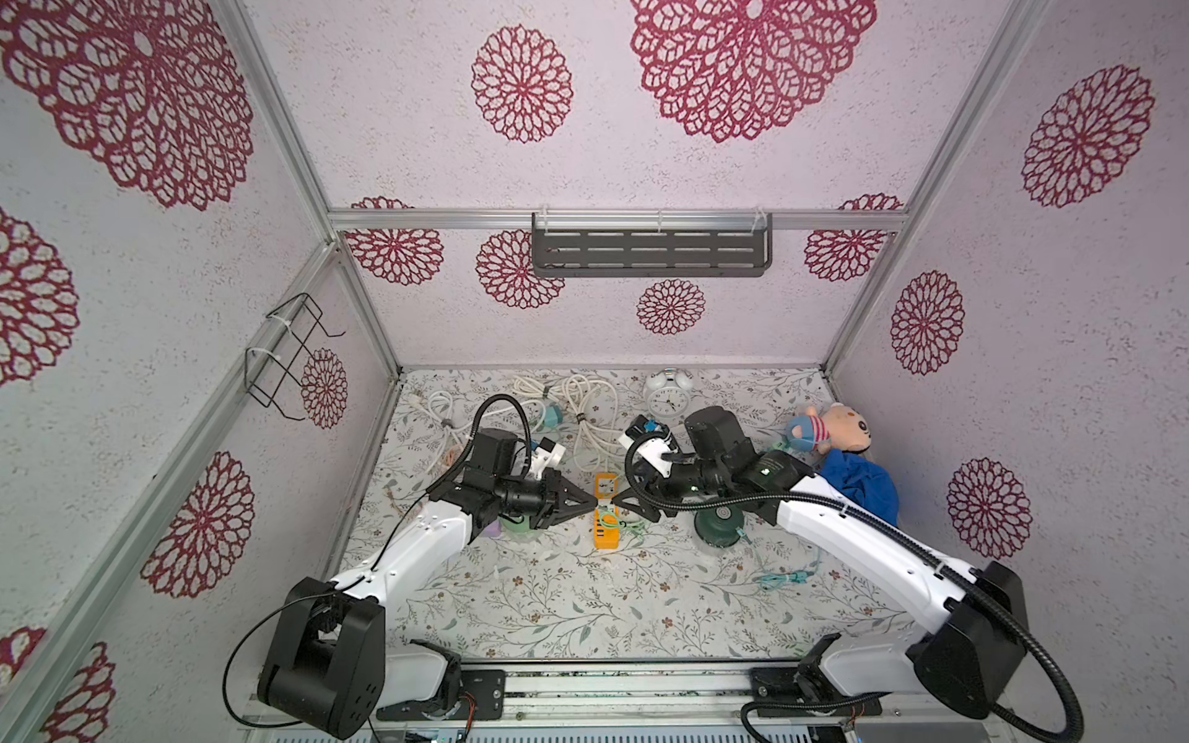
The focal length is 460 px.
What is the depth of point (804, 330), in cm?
120.6
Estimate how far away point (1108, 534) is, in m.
0.611
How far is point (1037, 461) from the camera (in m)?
0.707
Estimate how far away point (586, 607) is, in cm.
85.0
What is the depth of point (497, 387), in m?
1.199
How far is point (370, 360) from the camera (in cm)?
118.1
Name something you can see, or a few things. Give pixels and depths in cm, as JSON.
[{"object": "teal USB cable", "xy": [770, 580], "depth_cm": 86.8}, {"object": "pig plush toy", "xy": [841, 429], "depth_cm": 101.4}, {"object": "white twin-bell alarm clock", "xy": [667, 397], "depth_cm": 107.6}, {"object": "black wire rack", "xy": [278, 372], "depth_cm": 77.5}]
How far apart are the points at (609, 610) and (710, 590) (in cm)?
19.6
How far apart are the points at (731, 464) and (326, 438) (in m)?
0.843
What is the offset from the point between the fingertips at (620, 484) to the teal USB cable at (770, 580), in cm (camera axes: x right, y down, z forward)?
28.9, 19.9, 11.5
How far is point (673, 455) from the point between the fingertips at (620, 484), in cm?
13.0
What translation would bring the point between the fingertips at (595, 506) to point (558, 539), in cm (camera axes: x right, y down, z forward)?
-7.3, 10.1, 16.2
